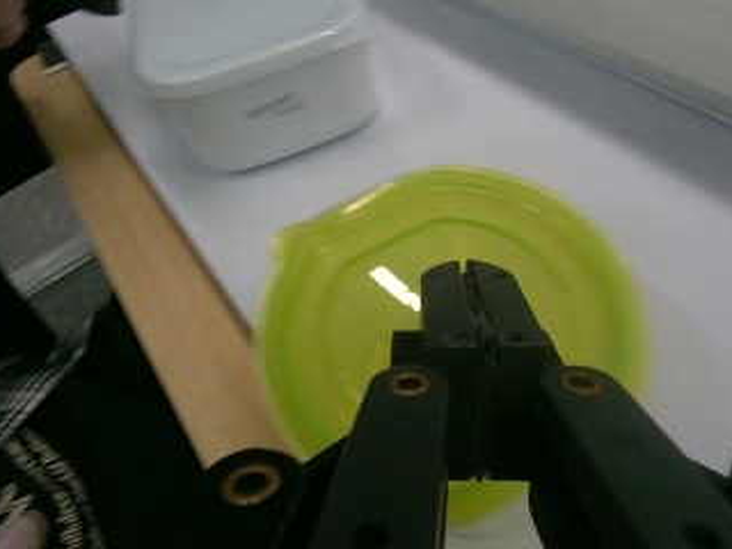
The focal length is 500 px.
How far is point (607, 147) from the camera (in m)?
0.251
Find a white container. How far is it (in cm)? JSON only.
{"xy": [250, 69], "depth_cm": 22.3}
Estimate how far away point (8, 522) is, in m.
0.233
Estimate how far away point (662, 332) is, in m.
0.193
